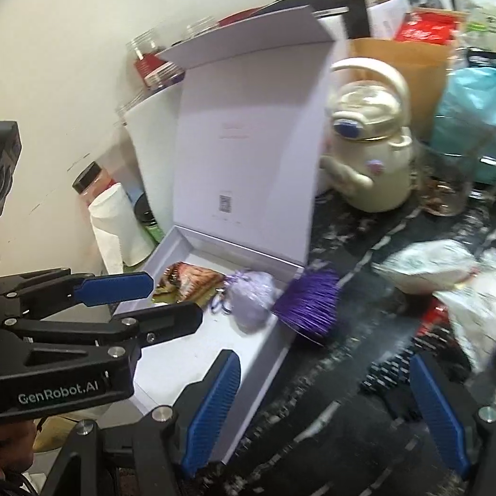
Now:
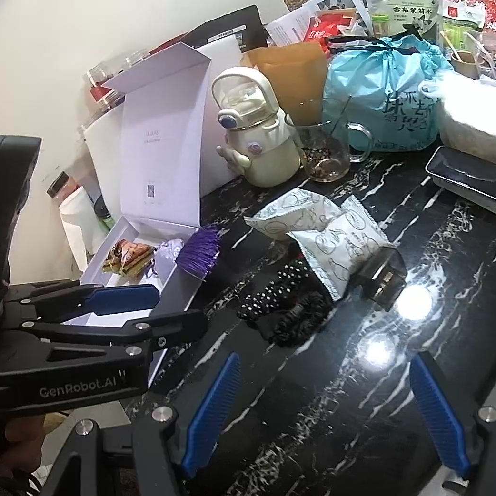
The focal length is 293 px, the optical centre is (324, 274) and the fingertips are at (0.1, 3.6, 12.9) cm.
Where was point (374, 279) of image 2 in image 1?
out of view
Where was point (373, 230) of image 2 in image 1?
out of view
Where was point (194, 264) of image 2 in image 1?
[306, 322]
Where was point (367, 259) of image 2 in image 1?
out of view
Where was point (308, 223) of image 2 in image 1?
[452, 281]
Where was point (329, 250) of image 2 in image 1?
[483, 320]
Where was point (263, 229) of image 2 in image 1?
[398, 282]
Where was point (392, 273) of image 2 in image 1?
out of view
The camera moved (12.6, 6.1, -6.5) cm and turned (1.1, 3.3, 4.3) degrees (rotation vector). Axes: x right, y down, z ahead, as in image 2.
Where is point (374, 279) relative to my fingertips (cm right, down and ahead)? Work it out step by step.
Same point in image 1: out of view, so can't triangulate
Depth by eye ≈ 29.2 cm
Right of the camera = (x − centre x) × depth / focal length = (374 − 324) × 29.2 / 293 = 5.0 cm
Down from the camera = (y − centre y) × depth / focal length = (279 − 274) × 29.2 / 293 = 0.5 cm
From the fingertips = (right, down, depth) − fingertips = (5.0, 0.5, 29.2) − (0.1, 3.6, 12.9) = (4.9, -3.1, 16.3) cm
Between the fingers? no
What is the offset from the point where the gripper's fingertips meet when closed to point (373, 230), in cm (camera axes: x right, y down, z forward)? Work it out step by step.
Same point in image 1: out of view, so can't triangulate
Depth by eye ≈ 32.5 cm
Right of the camera = (x − centre x) × depth / focal length = (373 − 324) × 32.5 / 293 = 5.4 cm
Down from the camera = (y − centre y) × depth / focal length = (230 − 274) × 32.5 / 293 = -4.9 cm
From the fingertips = (right, down, depth) − fingertips = (5.4, -4.9, 32.5) − (0.1, 3.6, 12.9) = (5.3, -8.5, 19.6) cm
Between the fingers? no
